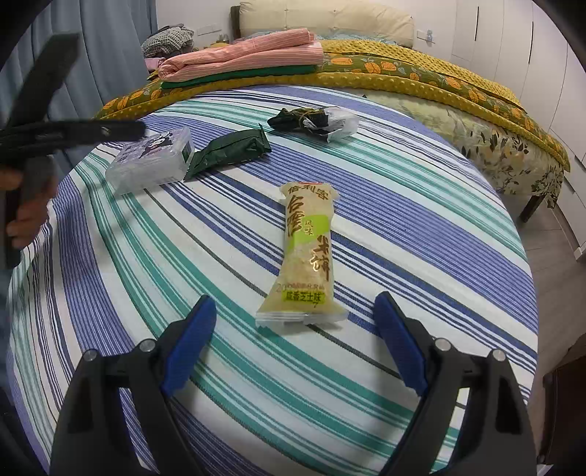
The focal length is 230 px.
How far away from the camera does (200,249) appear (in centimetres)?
14.2

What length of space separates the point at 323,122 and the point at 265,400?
22.9 centimetres

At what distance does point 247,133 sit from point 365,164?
116 mm

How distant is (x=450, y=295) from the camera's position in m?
0.116

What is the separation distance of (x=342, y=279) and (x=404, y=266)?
0.141 ft

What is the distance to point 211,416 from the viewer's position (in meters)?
0.081

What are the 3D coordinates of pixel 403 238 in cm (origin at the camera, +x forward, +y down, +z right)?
(14.3, -0.2, 7.6)

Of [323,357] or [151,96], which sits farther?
[151,96]

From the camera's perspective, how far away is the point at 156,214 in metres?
0.164

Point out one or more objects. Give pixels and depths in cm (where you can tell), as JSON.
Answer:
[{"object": "cream headboard", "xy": [325, 18]}, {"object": "yellow rice-cracker packet", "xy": [307, 252], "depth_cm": 10.9}, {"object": "crumpled green-and-clear wrapper", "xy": [314, 119]}, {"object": "dark green wrapper", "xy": [229, 150], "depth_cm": 18.8}, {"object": "yellow quilt", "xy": [421, 78], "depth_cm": 35.8}]

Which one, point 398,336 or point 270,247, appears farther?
point 270,247

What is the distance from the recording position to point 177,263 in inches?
5.35

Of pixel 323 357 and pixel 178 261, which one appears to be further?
pixel 178 261

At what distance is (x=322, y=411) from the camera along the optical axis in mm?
85

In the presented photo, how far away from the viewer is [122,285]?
0.125 m

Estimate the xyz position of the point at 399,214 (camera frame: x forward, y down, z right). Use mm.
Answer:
(156, -21, 80)

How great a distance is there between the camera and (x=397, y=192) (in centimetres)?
17.1
